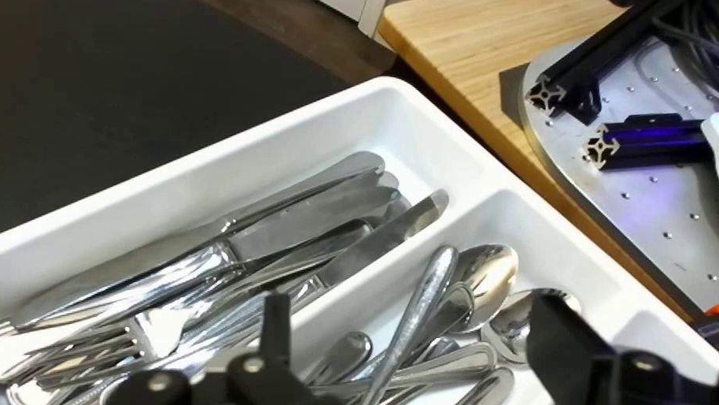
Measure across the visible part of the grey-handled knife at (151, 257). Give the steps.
Physical size ≈ 22.0 cm
Opposite edges: (10, 318), (382, 159)
Apparent size = √((382 − 10)² + (318 − 159)²) = 405 px
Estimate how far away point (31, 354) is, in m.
0.239
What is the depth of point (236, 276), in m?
0.281
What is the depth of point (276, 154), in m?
0.307
